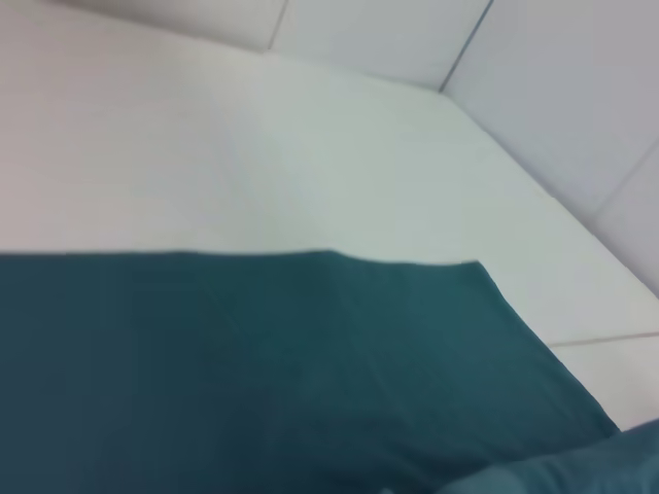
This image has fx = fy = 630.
I'm checking: the surface at x=152, y=32 further than 2000mm from the camera?
No.
Which one's nearer, the surface at x=317, y=363 or the surface at x=330, y=272?
surface at x=317, y=363
Measure the straight-line distance from the surface at x=152, y=32 to the surface at x=423, y=135. [mm] Leave out the unit.
413
Give the depth of the surface at x=545, y=308 relative to the camera. [mm] Leave out the unit.
700
closer one? the surface at x=27, y=101 / the surface at x=378, y=60
surface at x=27, y=101
Length of the straight line joining the surface at x=330, y=272 and the surface at x=378, y=60 in mm? Leave out the unit.
578
Calculate the distance from the surface at x=27, y=101 to the surface at x=317, y=363. [mm] Leave out the unit.
359
